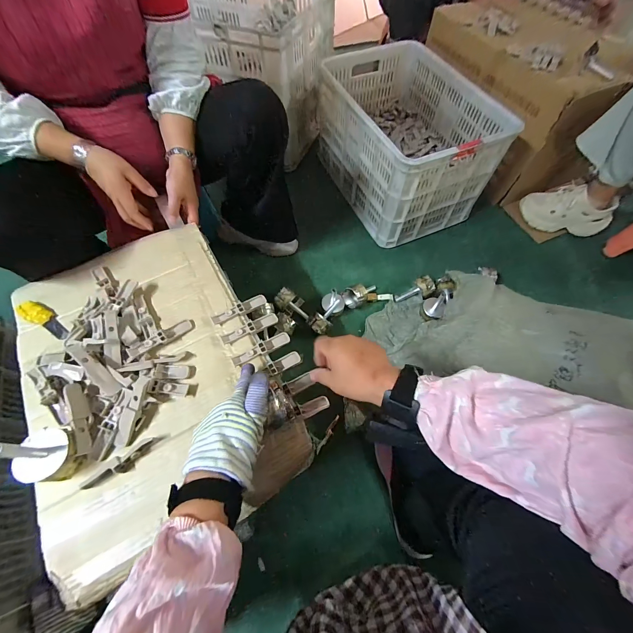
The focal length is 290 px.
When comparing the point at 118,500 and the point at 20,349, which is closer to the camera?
the point at 118,500

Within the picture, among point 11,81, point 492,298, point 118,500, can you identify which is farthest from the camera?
point 492,298

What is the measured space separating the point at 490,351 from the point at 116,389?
2.305 feet

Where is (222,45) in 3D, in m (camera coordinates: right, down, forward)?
(-0.258, -0.745, 0.810)

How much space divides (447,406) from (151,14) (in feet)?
2.587

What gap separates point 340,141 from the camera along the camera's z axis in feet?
3.048

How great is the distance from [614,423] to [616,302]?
3.797 feet

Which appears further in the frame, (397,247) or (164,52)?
(397,247)

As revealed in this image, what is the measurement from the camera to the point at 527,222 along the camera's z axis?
988 millimetres

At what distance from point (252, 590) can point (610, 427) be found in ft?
2.146

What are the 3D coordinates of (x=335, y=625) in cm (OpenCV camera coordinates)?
(2.5, 39.4, 37.5)

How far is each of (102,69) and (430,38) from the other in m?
1.056

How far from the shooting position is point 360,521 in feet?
2.037

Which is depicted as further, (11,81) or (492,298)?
(492,298)

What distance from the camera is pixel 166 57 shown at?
0.565m

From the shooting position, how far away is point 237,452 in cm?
32.3

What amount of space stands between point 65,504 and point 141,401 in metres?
0.149

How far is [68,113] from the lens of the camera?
0.529 m

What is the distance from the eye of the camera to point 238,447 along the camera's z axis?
0.329 meters

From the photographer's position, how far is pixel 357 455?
0.665m

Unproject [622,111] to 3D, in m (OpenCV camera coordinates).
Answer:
(0.677, -0.453, 0.651)

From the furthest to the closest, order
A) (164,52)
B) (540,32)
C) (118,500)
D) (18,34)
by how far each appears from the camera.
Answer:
1. (540,32)
2. (164,52)
3. (18,34)
4. (118,500)

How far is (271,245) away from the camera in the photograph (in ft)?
3.007
